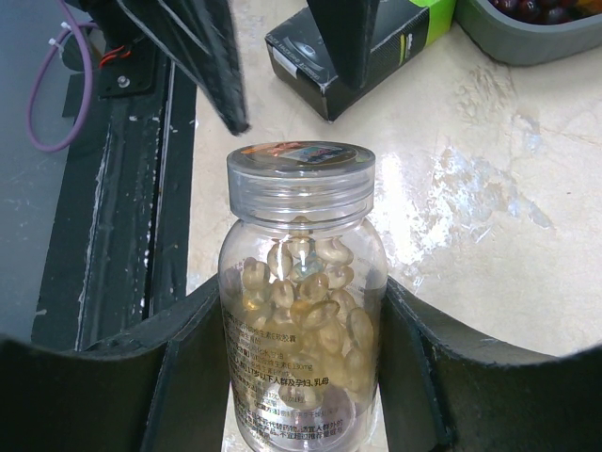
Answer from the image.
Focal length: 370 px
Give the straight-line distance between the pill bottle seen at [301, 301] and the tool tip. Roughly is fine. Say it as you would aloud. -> Six centimetres
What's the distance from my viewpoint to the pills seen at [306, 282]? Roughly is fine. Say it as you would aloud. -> Nine centimetres
